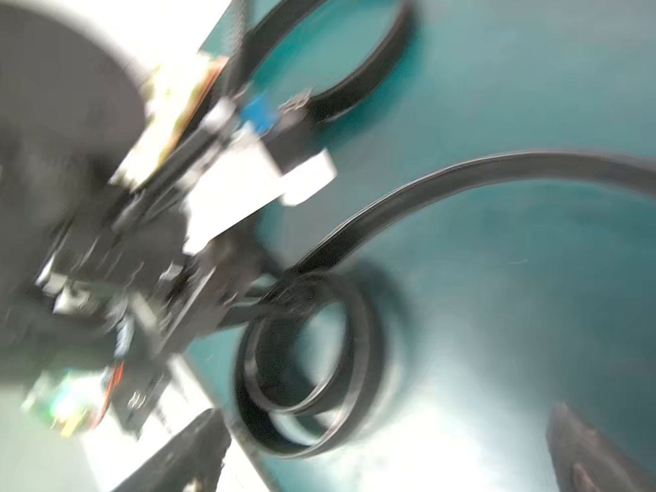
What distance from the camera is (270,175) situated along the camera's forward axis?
0.660 feet

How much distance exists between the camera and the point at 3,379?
1.087 ft

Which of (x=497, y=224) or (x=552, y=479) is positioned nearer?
(x=552, y=479)

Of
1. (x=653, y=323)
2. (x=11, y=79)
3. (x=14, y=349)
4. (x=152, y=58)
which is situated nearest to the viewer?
(x=11, y=79)

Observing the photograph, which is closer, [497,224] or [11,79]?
[11,79]

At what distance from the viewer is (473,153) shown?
26.6 cm

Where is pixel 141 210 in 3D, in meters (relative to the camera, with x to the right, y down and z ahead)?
(-0.097, -0.018, 0.194)

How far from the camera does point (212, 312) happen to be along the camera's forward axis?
0.22 meters

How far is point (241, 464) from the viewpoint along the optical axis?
0.962 ft

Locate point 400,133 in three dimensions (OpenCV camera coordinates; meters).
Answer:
(0.073, -0.102, 0.315)

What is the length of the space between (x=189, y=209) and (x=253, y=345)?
0.433ft

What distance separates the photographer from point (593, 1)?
0.811ft

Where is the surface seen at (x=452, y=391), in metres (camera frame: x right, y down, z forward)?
(0.087, 0.094, 0.220)

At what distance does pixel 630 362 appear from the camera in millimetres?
170

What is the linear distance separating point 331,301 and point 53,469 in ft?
1.26

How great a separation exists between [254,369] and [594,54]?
1.198ft

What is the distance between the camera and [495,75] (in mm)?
277

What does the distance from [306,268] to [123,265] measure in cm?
12.6

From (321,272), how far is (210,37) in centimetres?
51.2

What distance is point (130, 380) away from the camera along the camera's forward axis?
0.39 meters

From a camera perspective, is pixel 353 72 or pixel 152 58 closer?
pixel 353 72

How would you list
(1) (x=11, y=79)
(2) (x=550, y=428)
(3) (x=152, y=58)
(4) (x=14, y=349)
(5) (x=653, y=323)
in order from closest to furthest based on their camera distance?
(2) (x=550, y=428) → (1) (x=11, y=79) → (5) (x=653, y=323) → (4) (x=14, y=349) → (3) (x=152, y=58)

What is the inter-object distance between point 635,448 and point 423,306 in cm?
14.3
